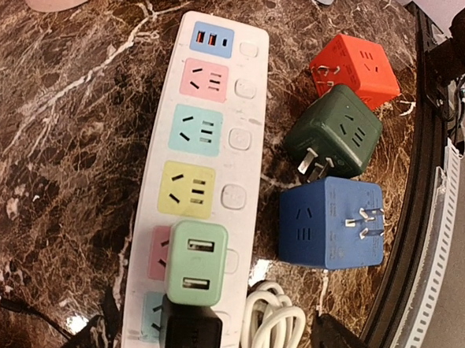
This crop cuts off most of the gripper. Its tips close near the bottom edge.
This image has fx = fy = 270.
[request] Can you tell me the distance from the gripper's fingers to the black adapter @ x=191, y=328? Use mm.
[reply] Close to 22mm.
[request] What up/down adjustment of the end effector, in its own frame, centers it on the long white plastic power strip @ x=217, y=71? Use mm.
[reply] The gripper should go 91mm up.
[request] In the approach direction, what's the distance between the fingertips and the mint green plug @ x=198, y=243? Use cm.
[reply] Close to 3.8cm.
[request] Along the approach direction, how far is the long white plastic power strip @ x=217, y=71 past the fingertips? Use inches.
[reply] 5.8in from the fingertips.
